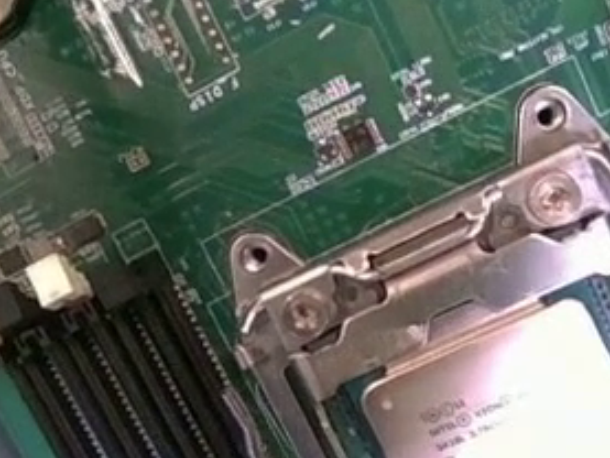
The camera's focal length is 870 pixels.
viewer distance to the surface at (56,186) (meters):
0.16
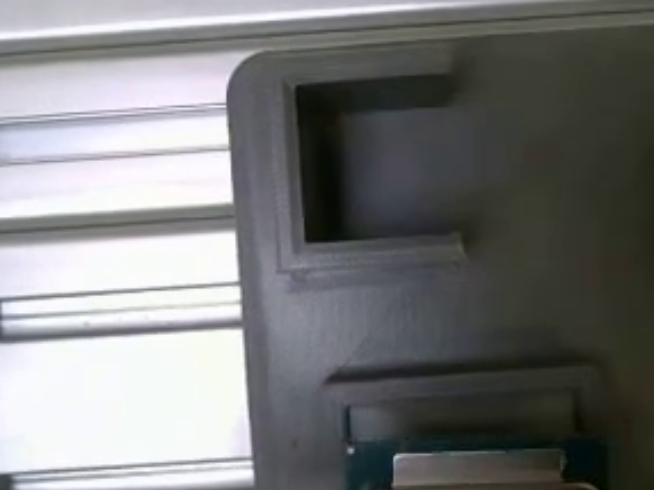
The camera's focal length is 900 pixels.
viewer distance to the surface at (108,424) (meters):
0.21
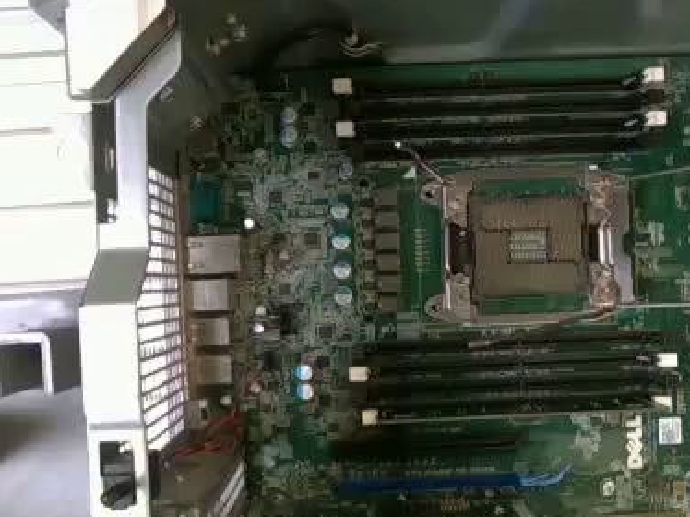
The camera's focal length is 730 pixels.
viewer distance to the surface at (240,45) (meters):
0.31
